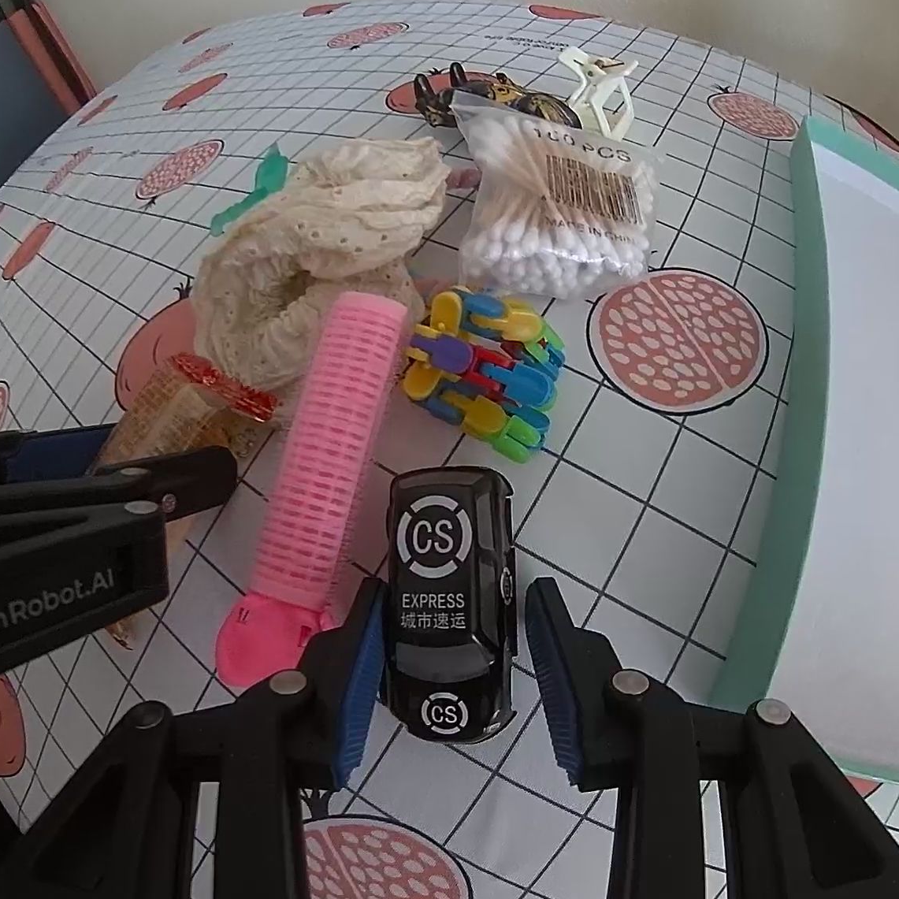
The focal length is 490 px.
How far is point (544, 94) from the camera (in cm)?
15.9
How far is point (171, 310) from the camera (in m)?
0.19
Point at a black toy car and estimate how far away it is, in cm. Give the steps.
Location: (451, 555)
Edges: (386, 601), (516, 606)
Size in pixels = sqrt((516 - 386)^2 + (606 - 601)^2) = 130 px
Real size ≈ 3.1 cm
Distance from the camera = focal length * real size / size in pixels = 490 * 3.1 / 130 = 11.7 cm
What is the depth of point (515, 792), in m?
0.11
